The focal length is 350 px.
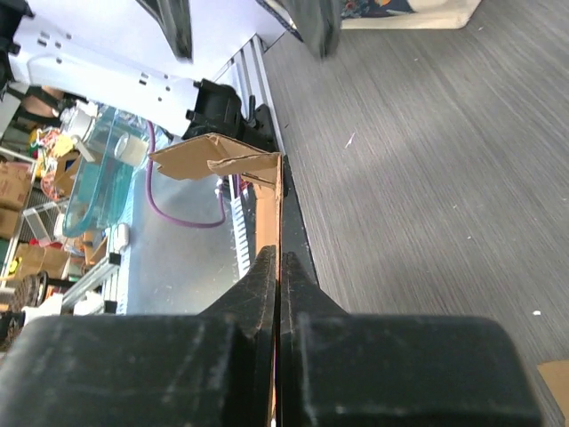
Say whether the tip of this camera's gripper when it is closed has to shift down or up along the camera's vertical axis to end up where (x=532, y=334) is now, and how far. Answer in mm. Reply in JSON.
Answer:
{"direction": "down", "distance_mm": 77}

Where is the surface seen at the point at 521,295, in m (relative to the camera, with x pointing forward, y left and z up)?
(0.282, -0.193, -0.068)

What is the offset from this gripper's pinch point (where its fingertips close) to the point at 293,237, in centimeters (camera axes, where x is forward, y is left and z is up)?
(32.1, -1.4, -1.5)

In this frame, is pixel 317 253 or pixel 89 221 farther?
pixel 89 221

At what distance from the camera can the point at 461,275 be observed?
1.041 ft

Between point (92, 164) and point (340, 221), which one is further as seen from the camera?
point (92, 164)

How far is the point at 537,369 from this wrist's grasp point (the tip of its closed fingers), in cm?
24.6

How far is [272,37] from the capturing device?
69.1 cm

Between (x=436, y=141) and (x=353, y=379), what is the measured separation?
1.277 feet

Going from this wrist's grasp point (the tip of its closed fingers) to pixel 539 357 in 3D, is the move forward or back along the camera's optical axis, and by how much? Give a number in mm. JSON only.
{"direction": "forward", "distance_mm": 114}

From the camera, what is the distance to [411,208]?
14.61 inches

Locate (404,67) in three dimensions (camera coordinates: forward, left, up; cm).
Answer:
(43.5, -15.0, 18.3)

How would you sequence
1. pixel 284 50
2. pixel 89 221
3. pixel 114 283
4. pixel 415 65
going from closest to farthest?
pixel 415 65
pixel 284 50
pixel 114 283
pixel 89 221

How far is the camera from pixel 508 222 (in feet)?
1.001

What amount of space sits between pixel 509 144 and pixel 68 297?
996mm

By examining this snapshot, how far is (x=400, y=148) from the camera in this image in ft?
1.323

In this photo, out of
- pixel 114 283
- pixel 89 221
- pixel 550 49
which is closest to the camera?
pixel 550 49

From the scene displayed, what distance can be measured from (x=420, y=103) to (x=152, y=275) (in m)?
0.567

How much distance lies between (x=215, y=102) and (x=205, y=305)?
0.306 m

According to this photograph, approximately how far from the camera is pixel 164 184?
0.781 metres

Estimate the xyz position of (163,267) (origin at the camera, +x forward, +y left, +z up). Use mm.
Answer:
(673, 237, -105)

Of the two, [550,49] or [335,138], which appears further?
[335,138]

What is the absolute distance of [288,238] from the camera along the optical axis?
476 mm

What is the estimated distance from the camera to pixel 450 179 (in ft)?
1.156

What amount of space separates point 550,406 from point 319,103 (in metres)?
0.432

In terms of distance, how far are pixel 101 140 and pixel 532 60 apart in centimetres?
81.1

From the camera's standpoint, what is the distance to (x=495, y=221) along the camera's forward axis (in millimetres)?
312
